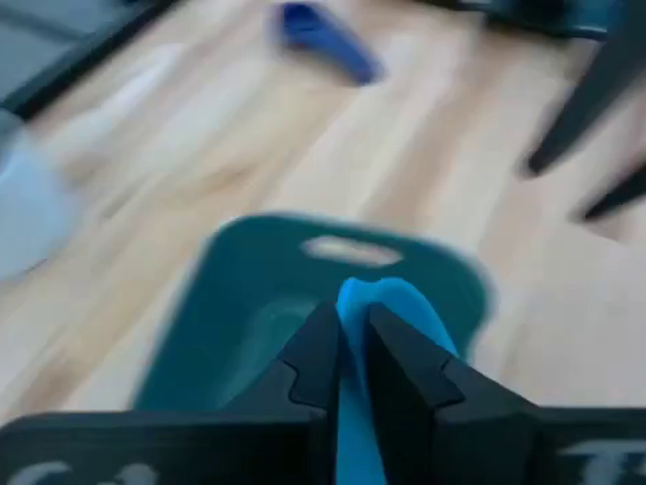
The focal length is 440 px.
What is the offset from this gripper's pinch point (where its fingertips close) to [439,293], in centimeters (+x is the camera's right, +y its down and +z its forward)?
(5.2, 0.5, 11.3)

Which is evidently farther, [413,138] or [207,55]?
[207,55]

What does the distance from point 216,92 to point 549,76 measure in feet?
1.069

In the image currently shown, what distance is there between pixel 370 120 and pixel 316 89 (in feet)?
0.232

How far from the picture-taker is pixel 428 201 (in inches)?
13.44

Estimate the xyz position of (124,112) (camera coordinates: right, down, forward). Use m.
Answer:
(-0.195, -0.128, 0.422)

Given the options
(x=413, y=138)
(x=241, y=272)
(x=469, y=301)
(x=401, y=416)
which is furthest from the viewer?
(x=413, y=138)

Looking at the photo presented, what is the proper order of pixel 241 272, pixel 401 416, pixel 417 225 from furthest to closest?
1. pixel 417 225
2. pixel 241 272
3. pixel 401 416

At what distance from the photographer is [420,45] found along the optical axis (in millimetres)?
468

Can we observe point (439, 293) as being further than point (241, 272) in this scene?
No

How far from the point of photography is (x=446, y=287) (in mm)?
220

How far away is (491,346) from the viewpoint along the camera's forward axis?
273 millimetres

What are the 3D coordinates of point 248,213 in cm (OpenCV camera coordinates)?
(-5.9, -2.3, 34.5)

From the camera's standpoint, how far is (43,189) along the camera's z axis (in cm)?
32.0

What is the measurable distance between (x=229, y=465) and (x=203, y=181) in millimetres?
350

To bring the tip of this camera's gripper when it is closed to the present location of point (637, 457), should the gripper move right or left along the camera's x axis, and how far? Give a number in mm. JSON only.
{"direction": "right", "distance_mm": 20}

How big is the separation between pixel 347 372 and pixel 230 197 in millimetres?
278

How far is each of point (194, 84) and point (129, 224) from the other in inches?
7.13

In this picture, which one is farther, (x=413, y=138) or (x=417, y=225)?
(x=413, y=138)

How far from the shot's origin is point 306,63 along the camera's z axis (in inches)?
18.04

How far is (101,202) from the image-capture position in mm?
355

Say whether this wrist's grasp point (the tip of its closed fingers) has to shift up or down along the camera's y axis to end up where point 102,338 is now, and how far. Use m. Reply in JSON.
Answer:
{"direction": "down", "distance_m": 0.045}

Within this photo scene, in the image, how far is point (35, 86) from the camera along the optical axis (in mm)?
420

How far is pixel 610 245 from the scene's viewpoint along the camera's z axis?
31.3cm

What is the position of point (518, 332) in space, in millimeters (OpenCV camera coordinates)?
(124, 57, 279)

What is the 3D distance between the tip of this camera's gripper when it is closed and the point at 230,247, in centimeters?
14.3

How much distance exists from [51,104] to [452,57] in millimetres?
410
